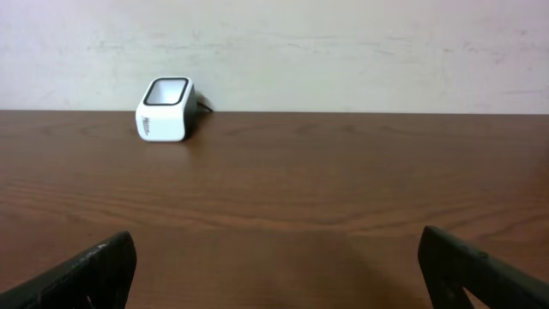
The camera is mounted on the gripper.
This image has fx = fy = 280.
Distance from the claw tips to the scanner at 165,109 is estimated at 43 cm.
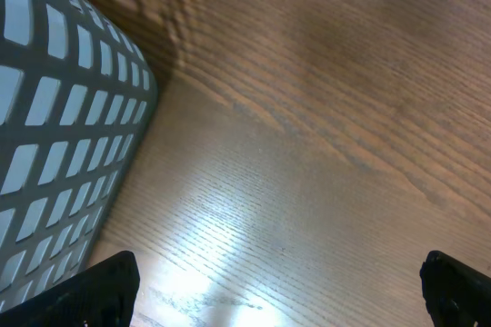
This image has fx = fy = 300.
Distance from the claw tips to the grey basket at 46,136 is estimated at 14 cm.
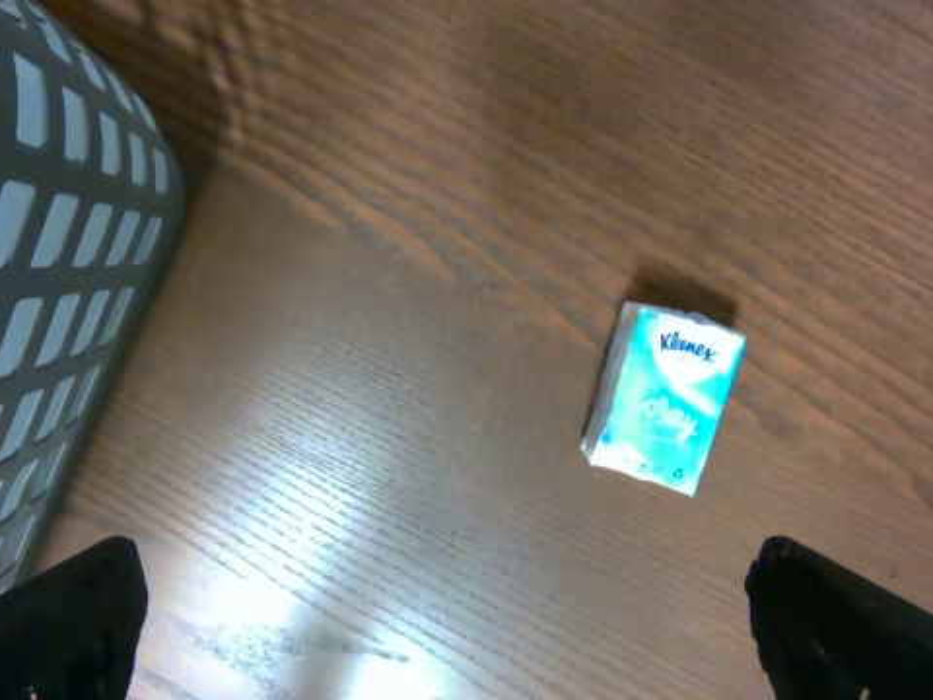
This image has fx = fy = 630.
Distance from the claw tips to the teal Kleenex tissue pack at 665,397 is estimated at 20 cm.
